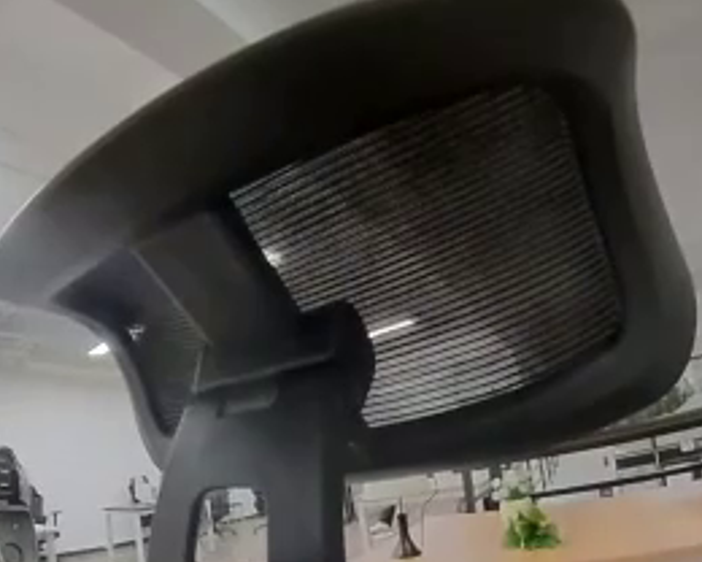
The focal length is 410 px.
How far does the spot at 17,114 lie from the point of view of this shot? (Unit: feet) 6.7 ft.
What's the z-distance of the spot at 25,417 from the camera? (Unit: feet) 13.0 ft.
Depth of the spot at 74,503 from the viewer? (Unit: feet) 13.1 ft.
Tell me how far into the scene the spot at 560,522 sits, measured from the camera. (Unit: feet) 3.6 ft.
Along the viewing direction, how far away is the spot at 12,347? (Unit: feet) 13.1 ft.
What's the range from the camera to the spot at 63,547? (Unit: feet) 11.8 ft.
